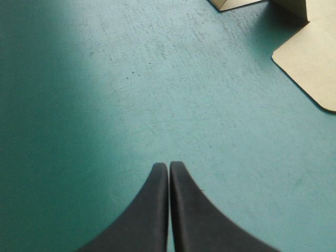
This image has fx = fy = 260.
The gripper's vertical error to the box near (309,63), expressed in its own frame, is 0.6 cm up.
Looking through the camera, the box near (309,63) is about 37.2 cm away.
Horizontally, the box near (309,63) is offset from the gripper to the right.
